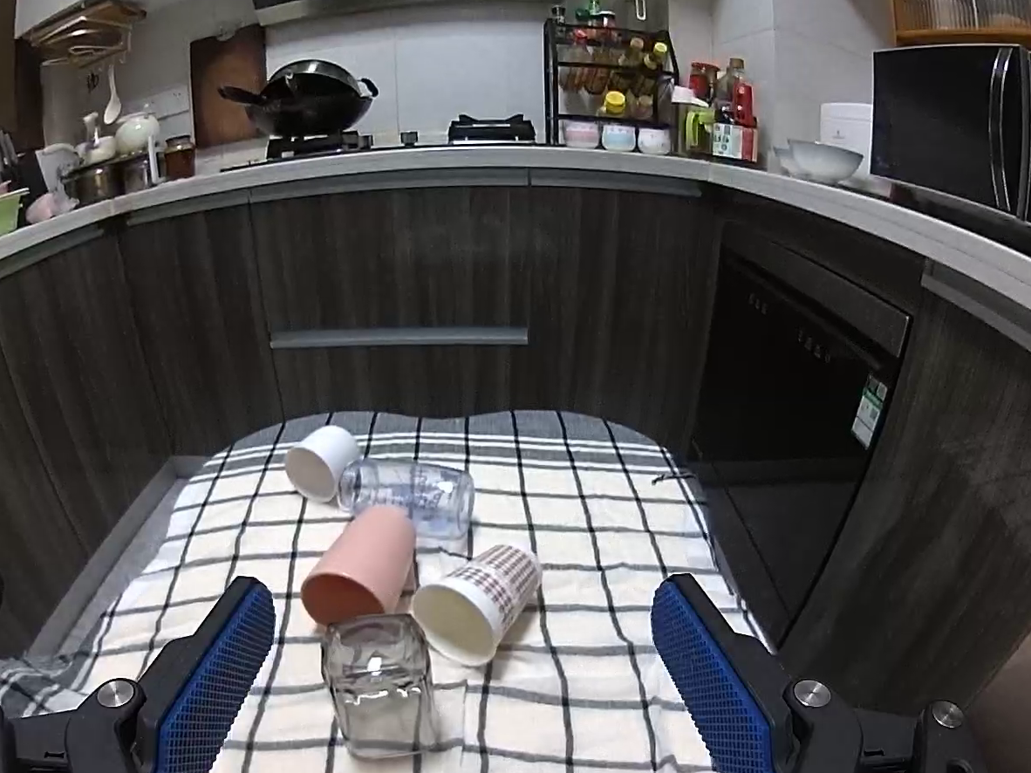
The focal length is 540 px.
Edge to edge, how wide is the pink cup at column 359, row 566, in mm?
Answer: About 69 millimeters
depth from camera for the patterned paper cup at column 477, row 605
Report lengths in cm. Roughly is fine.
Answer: About 36 centimeters
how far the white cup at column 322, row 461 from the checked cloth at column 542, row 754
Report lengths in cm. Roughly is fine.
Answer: About 36 centimeters
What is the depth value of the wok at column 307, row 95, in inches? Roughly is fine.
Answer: About 41 inches
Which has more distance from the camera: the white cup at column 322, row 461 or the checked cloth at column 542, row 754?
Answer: The white cup
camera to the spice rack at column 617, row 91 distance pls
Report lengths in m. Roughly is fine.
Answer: About 1.22 meters
